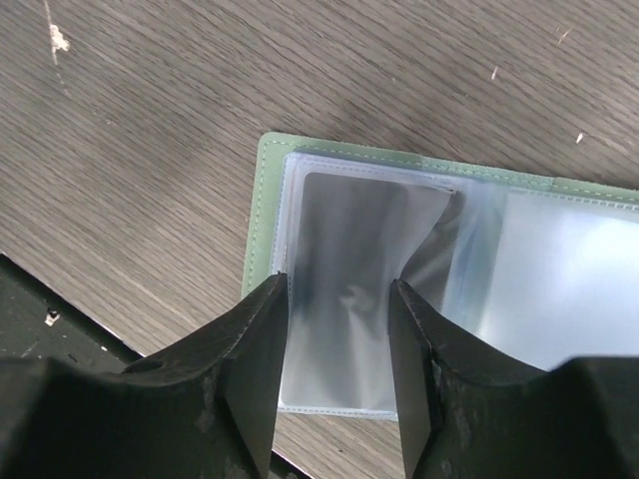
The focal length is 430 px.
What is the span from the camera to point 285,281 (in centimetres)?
14.3

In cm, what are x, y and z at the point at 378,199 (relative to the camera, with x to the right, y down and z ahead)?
(2.0, -1.4, 14.4)

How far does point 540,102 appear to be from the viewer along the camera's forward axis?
0.14 m

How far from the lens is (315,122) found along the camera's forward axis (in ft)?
0.51

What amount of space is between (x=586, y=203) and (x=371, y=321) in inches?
3.19

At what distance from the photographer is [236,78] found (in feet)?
0.53

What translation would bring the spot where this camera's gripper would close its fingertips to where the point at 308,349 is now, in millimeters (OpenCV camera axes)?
(-10, 24, 12)

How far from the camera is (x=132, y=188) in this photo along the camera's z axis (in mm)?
181

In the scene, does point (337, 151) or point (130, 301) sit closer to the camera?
point (337, 151)

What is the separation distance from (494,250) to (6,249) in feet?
0.69

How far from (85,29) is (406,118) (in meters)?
0.13

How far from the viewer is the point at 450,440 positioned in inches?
2.42

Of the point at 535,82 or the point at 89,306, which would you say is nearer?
the point at 535,82

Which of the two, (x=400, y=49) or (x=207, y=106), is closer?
(x=400, y=49)

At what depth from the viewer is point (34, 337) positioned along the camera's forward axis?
209 mm

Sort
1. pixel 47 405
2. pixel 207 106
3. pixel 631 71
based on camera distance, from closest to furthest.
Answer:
pixel 47 405 → pixel 631 71 → pixel 207 106

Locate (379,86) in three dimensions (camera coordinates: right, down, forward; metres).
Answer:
(0.021, -0.053, 0.148)

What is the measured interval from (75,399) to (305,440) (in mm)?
165

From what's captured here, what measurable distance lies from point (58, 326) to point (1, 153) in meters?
0.08

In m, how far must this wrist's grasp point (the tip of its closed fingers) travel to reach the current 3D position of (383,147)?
0.05

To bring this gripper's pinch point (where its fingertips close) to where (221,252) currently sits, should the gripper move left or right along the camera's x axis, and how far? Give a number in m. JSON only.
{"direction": "left", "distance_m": 0.045}

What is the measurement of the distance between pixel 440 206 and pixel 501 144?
2.9 cm

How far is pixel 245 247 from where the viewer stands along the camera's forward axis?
0.17m

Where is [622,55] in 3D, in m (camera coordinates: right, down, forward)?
(0.094, -0.057, 0.127)

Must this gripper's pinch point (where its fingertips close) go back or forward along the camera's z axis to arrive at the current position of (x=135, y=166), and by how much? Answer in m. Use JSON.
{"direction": "forward", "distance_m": 0.029}

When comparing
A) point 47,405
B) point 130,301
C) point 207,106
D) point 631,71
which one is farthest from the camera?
point 130,301

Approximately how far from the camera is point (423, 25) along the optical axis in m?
0.14
